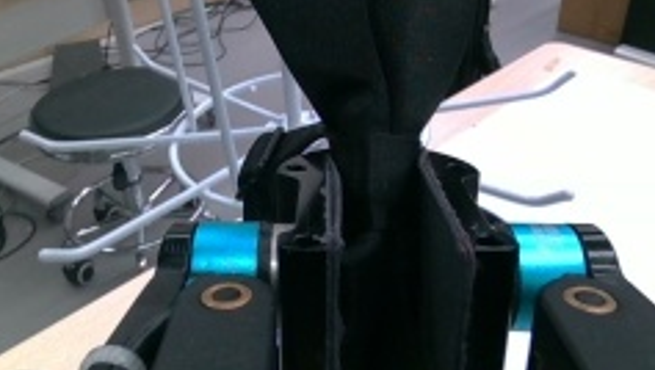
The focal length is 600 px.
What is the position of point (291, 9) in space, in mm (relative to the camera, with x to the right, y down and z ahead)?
(-6, -27, 93)

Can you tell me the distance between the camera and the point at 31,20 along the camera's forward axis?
1712 mm

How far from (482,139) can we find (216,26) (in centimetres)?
225.8

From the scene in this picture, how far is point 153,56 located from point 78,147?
1.442 metres

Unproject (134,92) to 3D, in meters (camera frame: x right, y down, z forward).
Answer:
(-0.392, -0.188, 1.204)

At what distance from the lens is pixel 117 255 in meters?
1.484

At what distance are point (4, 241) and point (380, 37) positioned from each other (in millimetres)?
1667

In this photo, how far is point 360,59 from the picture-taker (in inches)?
3.71

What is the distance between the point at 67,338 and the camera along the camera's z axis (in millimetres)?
431

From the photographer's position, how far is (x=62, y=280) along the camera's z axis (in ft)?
4.667

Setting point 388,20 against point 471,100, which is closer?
point 388,20

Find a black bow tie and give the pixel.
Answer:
(357, 37)

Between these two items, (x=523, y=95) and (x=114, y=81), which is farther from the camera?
(x=114, y=81)

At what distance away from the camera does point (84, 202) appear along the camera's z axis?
5.203ft

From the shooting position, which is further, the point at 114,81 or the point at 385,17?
the point at 114,81

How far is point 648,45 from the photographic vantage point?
215.1 cm

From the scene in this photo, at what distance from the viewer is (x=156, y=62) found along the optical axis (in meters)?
2.386

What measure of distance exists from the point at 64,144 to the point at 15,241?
60.2 cm
